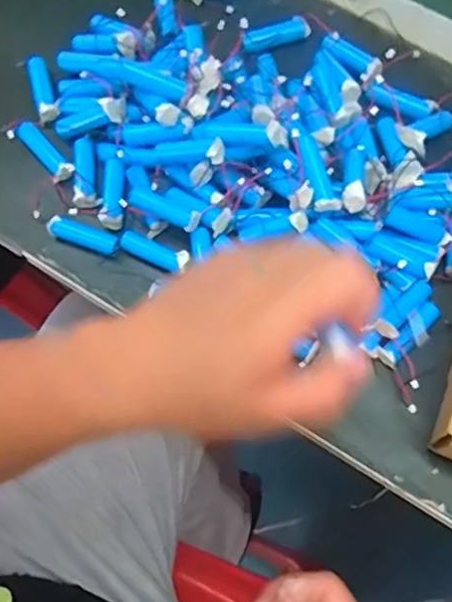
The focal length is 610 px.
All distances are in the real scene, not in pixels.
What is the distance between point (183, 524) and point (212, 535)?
0.086 meters

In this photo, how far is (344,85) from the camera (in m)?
0.459

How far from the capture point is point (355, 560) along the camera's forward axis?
0.886 metres

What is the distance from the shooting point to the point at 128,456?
20.50 inches

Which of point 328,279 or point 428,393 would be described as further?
point 428,393

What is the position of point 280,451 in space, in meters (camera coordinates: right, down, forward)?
(0.093, 0.260, 1.017)

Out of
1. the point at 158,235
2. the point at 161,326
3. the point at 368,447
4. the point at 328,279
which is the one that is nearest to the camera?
the point at 328,279

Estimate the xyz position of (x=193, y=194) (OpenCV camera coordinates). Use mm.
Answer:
(-22, -75, 451)

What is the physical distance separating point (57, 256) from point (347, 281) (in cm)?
26.4

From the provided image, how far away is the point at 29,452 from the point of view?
0.326 meters

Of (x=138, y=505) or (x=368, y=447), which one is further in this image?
(x=138, y=505)

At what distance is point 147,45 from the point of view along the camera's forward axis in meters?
0.506

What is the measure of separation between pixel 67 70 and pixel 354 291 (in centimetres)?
34.9

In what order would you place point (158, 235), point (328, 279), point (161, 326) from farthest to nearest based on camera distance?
point (158, 235) > point (161, 326) > point (328, 279)

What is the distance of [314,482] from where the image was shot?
0.980 metres

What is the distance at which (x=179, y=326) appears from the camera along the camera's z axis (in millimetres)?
286

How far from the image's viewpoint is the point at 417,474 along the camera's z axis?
377 mm

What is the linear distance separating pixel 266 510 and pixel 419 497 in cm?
65.7

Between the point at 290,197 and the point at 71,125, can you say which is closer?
the point at 290,197

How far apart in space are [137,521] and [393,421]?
249mm

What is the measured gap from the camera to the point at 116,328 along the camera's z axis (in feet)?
1.007

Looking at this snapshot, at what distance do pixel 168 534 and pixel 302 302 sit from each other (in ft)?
1.160

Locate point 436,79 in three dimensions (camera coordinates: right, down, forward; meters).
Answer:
(0.164, -0.171, 0.485)
